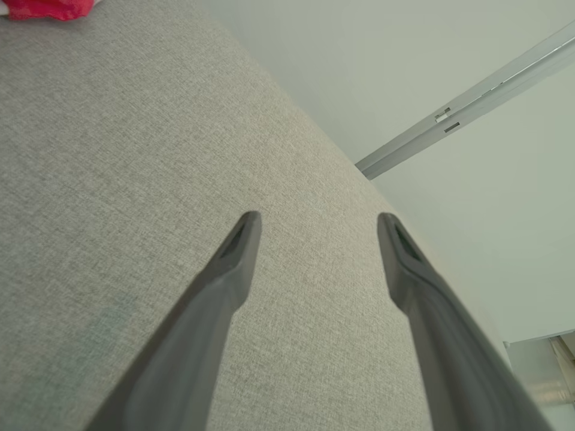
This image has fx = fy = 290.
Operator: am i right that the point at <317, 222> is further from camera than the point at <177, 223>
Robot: Yep.
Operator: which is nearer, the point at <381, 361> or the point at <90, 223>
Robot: The point at <90, 223>.
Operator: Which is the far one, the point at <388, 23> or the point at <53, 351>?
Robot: The point at <388, 23>.
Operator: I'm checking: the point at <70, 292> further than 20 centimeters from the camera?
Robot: Nope.
